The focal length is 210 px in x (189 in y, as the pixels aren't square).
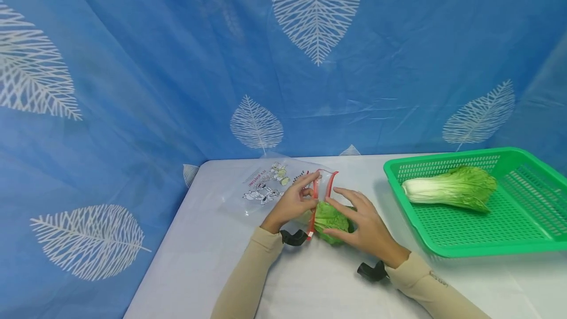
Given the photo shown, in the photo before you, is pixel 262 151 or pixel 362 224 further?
pixel 262 151

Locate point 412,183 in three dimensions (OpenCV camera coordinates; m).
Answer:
(0.328, 0.067, 0.522)

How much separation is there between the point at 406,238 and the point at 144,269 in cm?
64.6

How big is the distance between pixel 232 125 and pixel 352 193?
41.1 cm

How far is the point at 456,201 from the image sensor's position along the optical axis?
0.500 metres

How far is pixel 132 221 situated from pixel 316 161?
537 mm

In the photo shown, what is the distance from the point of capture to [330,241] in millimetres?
493

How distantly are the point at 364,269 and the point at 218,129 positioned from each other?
570 millimetres

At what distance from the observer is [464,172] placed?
51.1 cm

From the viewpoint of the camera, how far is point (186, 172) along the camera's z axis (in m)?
0.718

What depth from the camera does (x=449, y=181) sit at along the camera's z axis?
0.508 metres

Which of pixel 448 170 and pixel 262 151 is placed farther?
pixel 262 151

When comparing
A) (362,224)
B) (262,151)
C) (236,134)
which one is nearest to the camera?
(362,224)

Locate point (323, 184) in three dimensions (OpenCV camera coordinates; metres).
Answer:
(0.117, 0.077, 0.581)

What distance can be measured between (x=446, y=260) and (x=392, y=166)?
25.1 centimetres

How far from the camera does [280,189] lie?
0.584 meters

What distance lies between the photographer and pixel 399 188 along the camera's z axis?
0.487 metres

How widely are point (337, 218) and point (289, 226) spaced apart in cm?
11.7

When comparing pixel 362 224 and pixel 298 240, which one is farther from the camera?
pixel 298 240

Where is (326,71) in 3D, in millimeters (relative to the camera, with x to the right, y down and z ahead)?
(110, -240, 508)

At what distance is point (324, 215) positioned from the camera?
491 millimetres

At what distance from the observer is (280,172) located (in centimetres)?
63.1

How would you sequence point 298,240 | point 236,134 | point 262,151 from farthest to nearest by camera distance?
1. point 262,151
2. point 236,134
3. point 298,240
